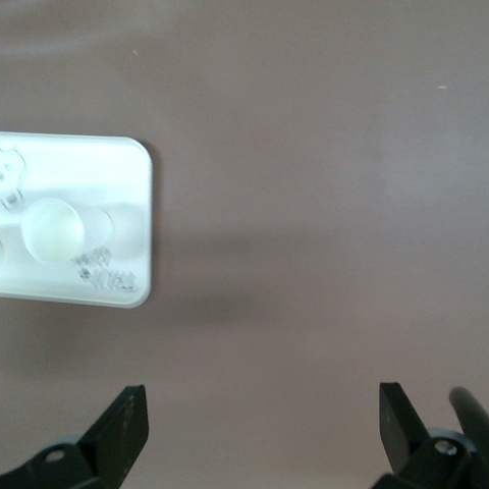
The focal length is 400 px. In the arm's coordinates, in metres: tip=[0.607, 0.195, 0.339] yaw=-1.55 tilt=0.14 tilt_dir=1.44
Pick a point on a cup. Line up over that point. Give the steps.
Cup: pixel (60, 231)
Spot straight below the gripper: (314, 267)
Error right in the picture ≈ -0.291 m
Error up in the picture ≈ 0.051 m
Picture right, in the arm's axes = (cos(yaw), sin(yaw)) = (cos(-1.55), sin(-1.55)) = (0.021, -1.000)
Picture up, in the arm's axes = (-sin(yaw), cos(yaw)) = (1.000, 0.021)
Move = error right × picture right + error up × picture up = -0.291 × (0.021, -1.000) + 0.051 × (1.000, 0.021) = (0.045, 0.292) m
New position = tip + move = (0.607, 0.195) + (0.045, 0.292) = (0.652, 0.487) m
Length of the move = √(0.045² + 0.292²) = 0.295 m
Lined up to begin with (within 0.02 m)? 0.295 ≥ 0.02, so no
